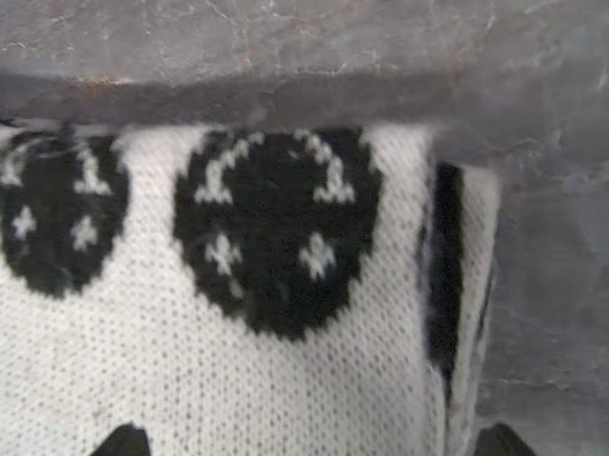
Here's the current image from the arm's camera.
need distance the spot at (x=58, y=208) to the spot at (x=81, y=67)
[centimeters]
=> 9.8
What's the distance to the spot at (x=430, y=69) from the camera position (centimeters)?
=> 16.9
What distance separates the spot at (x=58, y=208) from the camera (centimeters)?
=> 15.2
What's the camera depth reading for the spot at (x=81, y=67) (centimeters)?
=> 22.0
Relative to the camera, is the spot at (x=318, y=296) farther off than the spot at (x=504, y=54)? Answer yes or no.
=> no
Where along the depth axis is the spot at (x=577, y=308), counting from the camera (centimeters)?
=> 15.1
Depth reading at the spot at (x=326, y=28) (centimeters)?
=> 18.2
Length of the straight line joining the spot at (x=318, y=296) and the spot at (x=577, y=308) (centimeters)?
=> 8.6
